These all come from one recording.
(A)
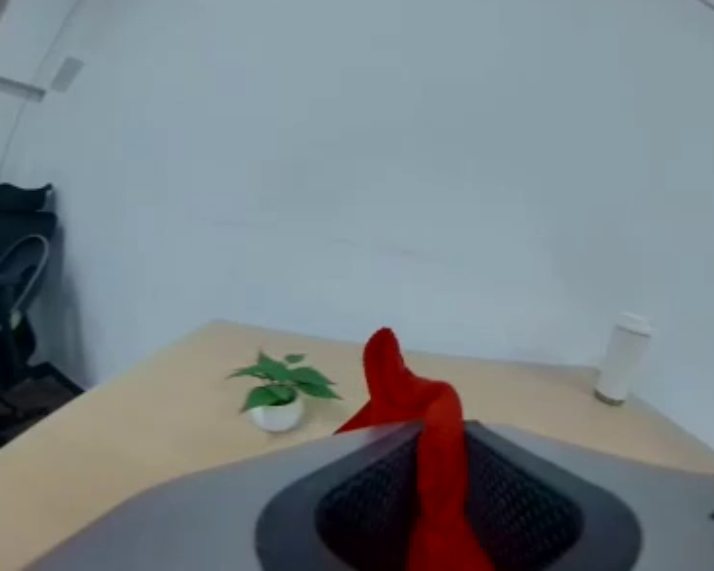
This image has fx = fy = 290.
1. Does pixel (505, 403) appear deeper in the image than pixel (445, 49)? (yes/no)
No.
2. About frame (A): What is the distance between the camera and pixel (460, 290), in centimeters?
Approximately 69.7 cm.
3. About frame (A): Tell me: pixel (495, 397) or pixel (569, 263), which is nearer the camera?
Pixel (495, 397).
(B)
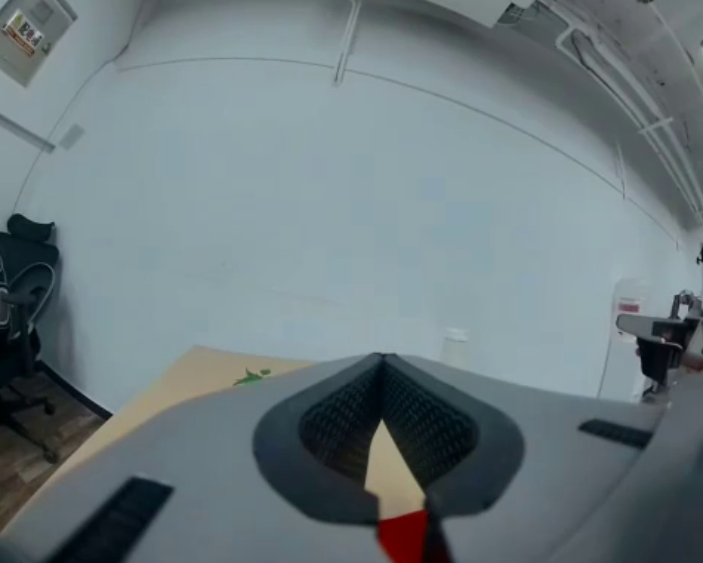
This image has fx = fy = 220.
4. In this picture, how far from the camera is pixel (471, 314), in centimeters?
Approximately 97.6 cm.
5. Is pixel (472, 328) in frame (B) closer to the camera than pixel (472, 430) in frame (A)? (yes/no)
No.
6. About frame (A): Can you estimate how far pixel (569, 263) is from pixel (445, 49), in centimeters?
Approximately 65.8 cm.
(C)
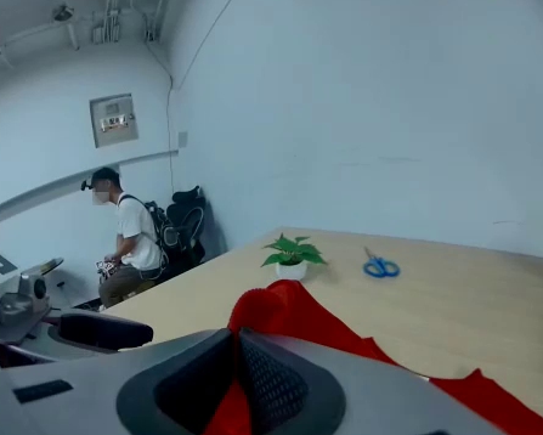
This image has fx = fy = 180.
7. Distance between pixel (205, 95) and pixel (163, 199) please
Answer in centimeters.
Approximately 114.1 cm.
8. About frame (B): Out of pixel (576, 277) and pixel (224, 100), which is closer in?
Pixel (224, 100).
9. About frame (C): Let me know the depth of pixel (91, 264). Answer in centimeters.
Approximately 131.4 cm.
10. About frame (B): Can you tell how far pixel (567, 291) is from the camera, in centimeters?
Approximately 103.6 cm.
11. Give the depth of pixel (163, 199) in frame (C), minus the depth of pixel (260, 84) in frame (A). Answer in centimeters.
99.9 cm.
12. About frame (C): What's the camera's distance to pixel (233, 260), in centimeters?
Approximately 50.4 cm.
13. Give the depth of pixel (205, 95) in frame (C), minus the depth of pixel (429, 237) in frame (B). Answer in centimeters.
30.2 cm.
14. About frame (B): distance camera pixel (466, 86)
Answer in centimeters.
Approximately 91.5 cm.
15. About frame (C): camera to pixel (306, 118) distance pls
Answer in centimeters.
Approximately 73.2 cm.
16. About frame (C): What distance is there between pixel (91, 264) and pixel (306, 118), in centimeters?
Approximately 225.0 cm.
